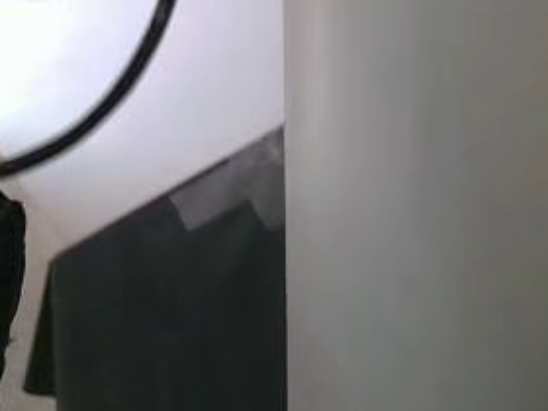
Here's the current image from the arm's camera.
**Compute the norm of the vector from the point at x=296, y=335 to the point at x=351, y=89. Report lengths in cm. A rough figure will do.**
The distance is about 3 centimeters.

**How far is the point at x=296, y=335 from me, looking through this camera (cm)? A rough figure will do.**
That's 9 centimeters.

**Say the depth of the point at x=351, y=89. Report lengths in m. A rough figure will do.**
Around 0.07 meters.

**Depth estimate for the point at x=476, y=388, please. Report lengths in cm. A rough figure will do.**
Close to 7 centimeters.

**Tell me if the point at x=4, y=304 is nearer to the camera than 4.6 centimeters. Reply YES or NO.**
NO.

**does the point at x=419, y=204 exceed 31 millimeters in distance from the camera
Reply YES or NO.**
YES.

